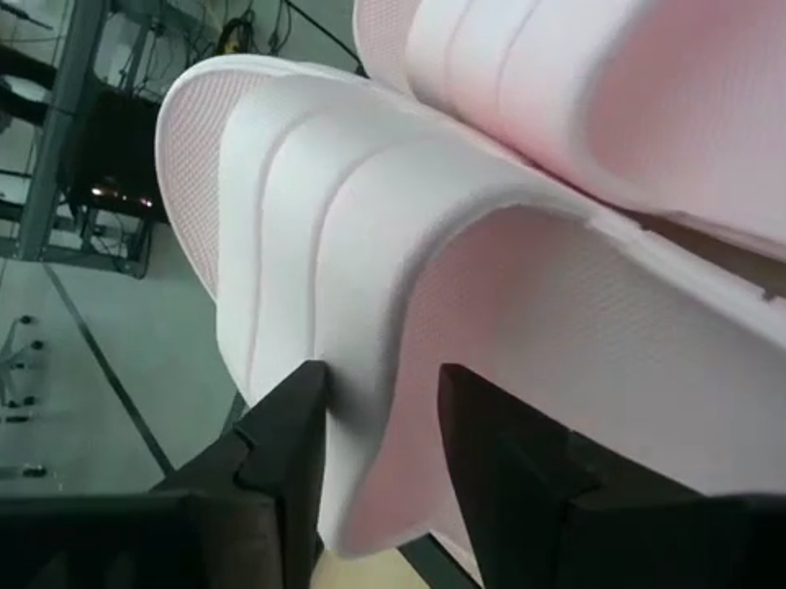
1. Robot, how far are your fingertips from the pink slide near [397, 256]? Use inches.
1.4 inches
